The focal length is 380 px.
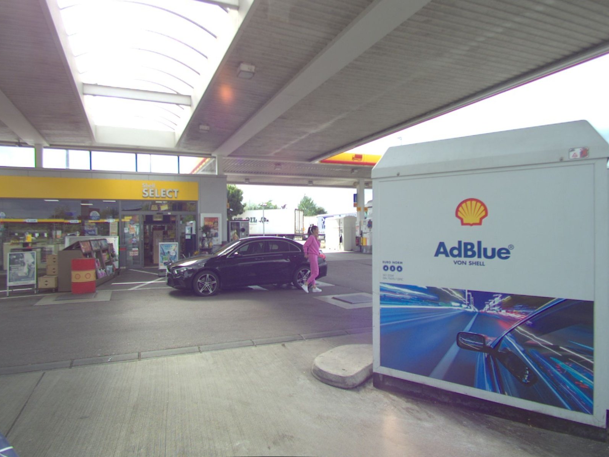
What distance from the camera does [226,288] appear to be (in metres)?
9.54

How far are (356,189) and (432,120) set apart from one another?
95.0ft

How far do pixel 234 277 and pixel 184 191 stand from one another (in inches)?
310

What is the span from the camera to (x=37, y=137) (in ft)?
41.9

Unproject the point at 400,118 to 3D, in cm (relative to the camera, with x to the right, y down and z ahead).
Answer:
(87, -98, 354)

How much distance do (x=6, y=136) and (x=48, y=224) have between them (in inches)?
365

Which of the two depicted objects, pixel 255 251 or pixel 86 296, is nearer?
pixel 86 296

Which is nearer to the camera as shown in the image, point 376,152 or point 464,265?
point 464,265

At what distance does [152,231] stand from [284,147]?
28.1ft

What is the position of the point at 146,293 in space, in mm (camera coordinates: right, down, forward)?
(-4243, 1687, 9945)

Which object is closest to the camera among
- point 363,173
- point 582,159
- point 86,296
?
point 582,159

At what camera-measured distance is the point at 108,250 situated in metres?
12.8

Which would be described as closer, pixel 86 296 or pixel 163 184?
pixel 86 296

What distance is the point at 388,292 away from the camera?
9.97 meters

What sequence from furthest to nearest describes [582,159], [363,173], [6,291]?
[363,173] → [6,291] → [582,159]

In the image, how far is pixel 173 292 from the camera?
1005cm

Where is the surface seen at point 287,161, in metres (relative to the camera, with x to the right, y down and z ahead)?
(-0.86, -3.25, 18.90)

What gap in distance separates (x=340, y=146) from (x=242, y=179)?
418 inches

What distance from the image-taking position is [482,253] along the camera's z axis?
322 cm

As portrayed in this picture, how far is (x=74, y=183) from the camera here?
1446 cm

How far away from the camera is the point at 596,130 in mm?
2858

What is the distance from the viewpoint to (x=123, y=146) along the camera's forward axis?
14763 mm

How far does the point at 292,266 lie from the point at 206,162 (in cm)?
992
